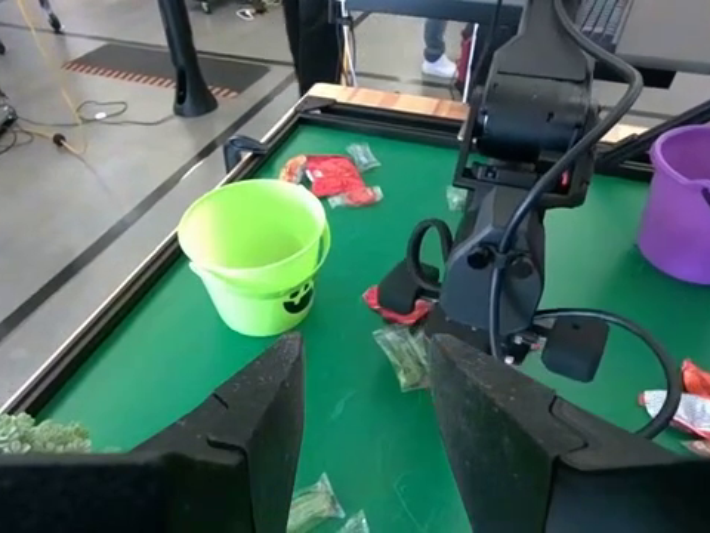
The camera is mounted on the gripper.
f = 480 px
**Relative to my fingertips, how far to the side is the pale greenish crinkly-wrapped sweet at pixel <315, 505>?**
left: 1.9 centimeters

**Using the camera on my hand, how far up or down is the pale greenish crinkly-wrapped sweet at pixel <315, 505> from where I point?**
down: 25.5 centimeters

